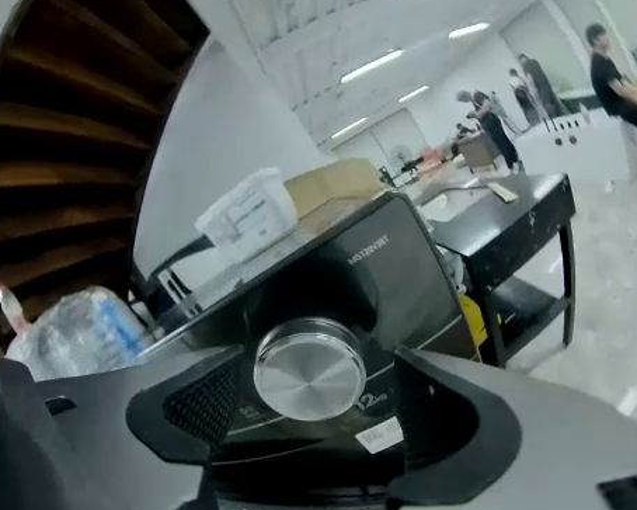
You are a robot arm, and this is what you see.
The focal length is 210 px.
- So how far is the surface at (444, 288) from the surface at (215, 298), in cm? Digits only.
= 13.8
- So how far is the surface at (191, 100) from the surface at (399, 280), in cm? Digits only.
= 192.5
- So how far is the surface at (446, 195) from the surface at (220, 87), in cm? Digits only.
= 176.6
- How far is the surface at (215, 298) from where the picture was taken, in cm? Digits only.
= 11.7
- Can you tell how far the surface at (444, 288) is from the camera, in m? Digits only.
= 0.119
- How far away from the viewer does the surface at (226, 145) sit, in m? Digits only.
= 1.404
